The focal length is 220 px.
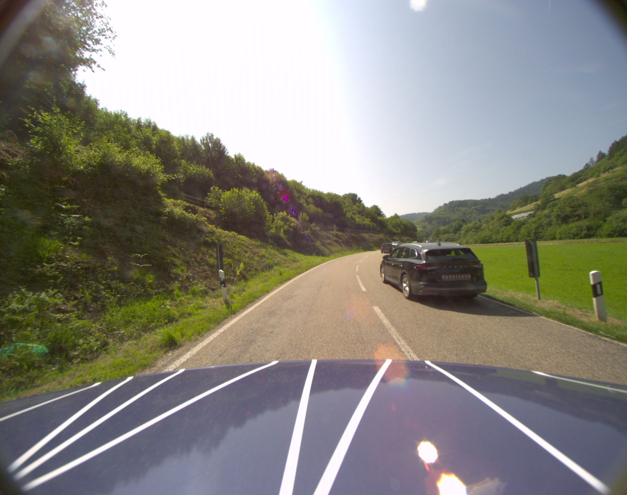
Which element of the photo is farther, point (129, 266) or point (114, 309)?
point (129, 266)

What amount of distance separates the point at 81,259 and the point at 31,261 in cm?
80

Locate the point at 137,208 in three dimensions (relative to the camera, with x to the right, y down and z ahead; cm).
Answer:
(-626, -148, 778)

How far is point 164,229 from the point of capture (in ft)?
27.3

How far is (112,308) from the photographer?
4508mm

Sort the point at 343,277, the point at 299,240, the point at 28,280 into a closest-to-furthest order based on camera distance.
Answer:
the point at 28,280 → the point at 343,277 → the point at 299,240

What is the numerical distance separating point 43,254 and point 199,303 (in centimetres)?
312

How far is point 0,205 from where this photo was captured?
4.47m

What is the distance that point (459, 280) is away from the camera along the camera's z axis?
4.19 meters

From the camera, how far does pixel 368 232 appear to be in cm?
6631

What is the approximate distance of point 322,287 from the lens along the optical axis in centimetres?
916

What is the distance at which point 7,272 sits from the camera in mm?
3691

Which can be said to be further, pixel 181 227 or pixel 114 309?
pixel 181 227

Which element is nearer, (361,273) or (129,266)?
(129,266)

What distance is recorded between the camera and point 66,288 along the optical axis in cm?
412

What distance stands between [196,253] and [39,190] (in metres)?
4.16

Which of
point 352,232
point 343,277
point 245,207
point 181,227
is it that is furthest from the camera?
point 352,232

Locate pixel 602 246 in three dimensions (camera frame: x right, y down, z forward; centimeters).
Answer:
(5160, -69, 3951)

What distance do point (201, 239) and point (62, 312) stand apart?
6.01 m

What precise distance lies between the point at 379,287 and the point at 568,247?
5940 cm

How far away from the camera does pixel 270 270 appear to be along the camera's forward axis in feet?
40.0

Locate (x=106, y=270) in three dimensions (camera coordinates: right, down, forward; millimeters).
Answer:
(-4773, 472, 5049)

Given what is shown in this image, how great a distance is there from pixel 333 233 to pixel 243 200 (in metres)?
25.7
